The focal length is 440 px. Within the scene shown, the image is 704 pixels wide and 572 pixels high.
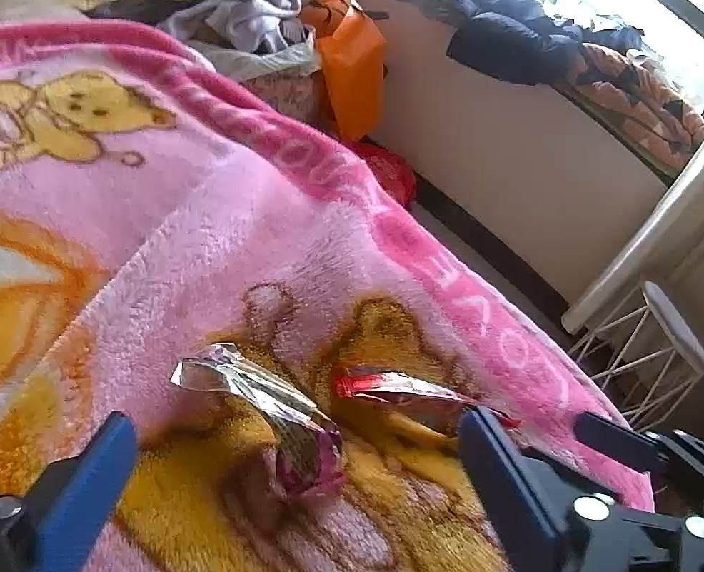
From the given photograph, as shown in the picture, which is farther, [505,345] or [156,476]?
[505,345]

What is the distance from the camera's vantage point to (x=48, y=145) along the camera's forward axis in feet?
0.816

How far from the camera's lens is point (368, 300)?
10.00 inches

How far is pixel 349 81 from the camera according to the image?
125.1cm

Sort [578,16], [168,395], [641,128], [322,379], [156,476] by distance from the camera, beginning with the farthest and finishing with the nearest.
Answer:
[578,16] → [641,128] → [322,379] → [168,395] → [156,476]

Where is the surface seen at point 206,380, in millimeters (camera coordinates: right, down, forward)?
(-59, 39, 169)

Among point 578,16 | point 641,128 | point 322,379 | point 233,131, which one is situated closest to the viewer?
point 322,379

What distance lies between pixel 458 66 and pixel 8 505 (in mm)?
1563

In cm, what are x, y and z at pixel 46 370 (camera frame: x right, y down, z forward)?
(-10.5, 2.9, 12.4)

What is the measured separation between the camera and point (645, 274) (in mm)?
1062

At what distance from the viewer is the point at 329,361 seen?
22.5 cm

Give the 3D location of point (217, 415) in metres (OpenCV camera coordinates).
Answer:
(-0.055, 0.054, 0.172)

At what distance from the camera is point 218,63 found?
1.072m

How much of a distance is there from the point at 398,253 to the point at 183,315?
0.158 m

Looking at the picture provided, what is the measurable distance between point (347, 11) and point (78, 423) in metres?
1.356

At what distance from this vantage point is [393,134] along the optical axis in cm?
155.7

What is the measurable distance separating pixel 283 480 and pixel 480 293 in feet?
0.745

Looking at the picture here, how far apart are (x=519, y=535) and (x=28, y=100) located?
1.421ft

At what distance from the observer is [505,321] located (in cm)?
32.4

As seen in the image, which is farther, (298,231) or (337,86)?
(337,86)

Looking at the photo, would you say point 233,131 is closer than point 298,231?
No

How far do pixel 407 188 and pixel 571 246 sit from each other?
596 mm

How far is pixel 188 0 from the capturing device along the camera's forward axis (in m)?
1.176
